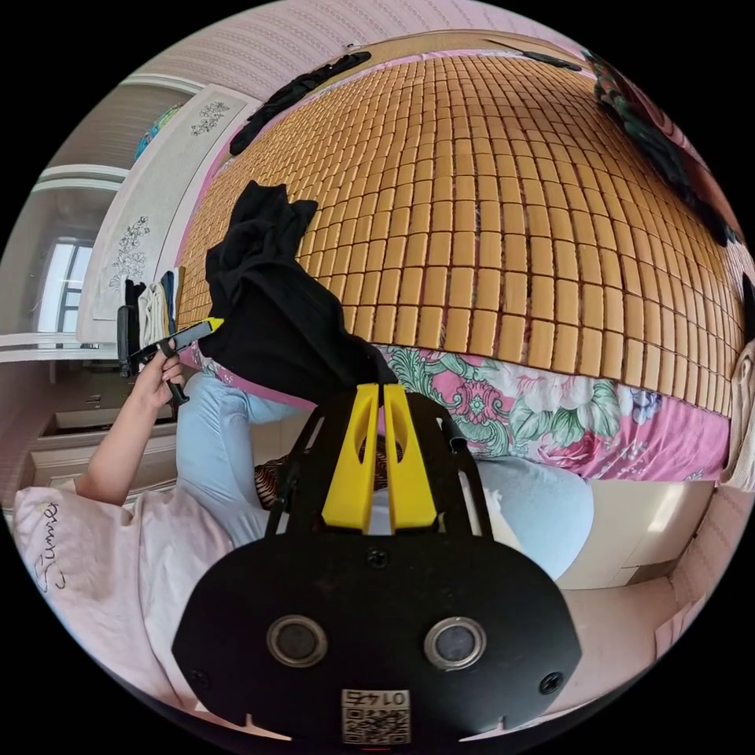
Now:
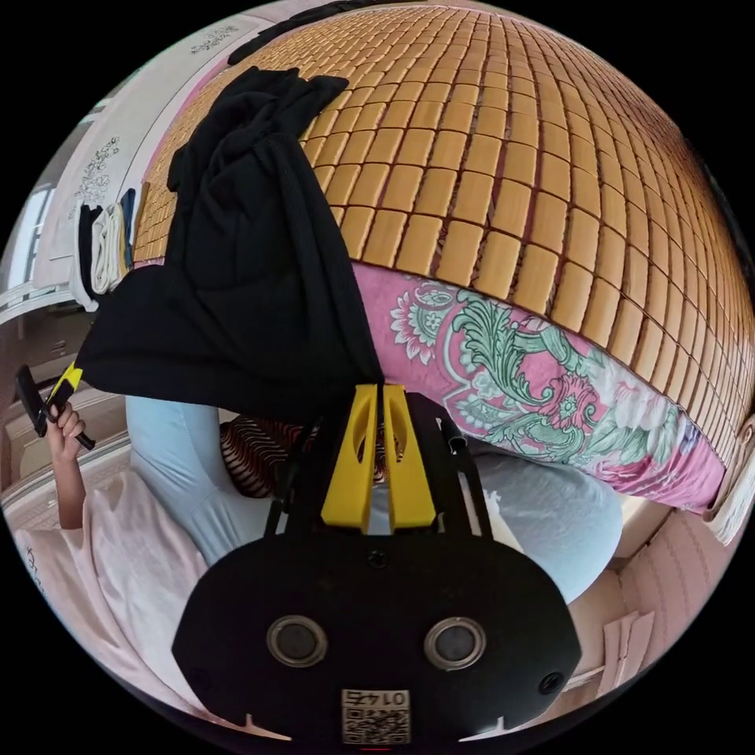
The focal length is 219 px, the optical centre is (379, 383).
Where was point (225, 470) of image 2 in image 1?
[257, 497]
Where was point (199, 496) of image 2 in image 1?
[235, 509]
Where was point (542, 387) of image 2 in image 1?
[450, 394]
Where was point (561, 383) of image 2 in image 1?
[463, 388]
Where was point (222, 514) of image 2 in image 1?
[252, 521]
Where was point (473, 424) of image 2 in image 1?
hidden
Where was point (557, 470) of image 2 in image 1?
[499, 460]
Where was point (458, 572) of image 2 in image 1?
on the gripper
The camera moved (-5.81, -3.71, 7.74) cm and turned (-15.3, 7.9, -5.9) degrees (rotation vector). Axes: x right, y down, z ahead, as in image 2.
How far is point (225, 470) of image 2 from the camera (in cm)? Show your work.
Match in image 1: (257, 497)
Lens distortion: too large to triangulate
Depth by eye ≈ 25.9 cm
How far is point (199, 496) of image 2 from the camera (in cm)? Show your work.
Match in image 1: (235, 509)
Lens distortion: too large to triangulate
Depth by eye ≈ 18.7 cm
